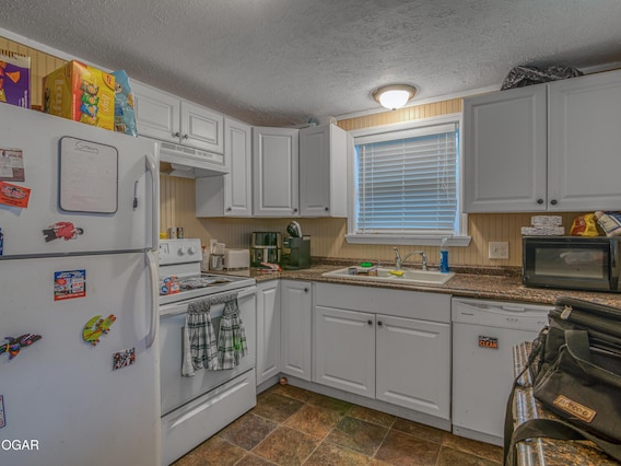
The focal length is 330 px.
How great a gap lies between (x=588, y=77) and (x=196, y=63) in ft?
7.61

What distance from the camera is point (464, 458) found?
1.80 metres

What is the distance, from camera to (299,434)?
2.01 metres

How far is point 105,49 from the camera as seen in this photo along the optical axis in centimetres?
188

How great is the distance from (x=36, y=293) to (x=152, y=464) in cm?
94

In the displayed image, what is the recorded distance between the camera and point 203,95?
2.54 meters

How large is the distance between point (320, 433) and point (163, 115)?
2.27 metres

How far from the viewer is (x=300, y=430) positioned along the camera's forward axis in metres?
2.05

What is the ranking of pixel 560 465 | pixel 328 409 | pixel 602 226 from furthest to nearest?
pixel 328 409
pixel 602 226
pixel 560 465

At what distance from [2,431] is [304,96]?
2.48m

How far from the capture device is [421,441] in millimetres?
1954

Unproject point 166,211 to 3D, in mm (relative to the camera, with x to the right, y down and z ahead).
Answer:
(-1116, -164, 2535)

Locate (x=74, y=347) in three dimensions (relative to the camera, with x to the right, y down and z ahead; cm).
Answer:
(-89, 43, 123)

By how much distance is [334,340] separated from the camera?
2.37 m

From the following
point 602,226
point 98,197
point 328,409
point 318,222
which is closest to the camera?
point 98,197

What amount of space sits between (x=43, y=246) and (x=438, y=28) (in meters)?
2.03

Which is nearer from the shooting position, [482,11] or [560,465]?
[560,465]

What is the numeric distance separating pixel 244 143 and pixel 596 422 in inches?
106

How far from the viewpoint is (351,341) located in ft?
7.55

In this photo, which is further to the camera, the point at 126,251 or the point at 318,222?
the point at 318,222

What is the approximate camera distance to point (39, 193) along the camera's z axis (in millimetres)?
1144

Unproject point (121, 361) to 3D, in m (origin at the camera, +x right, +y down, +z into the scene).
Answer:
(-0.79, 0.54, 1.37)

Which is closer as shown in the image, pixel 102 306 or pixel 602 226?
pixel 102 306
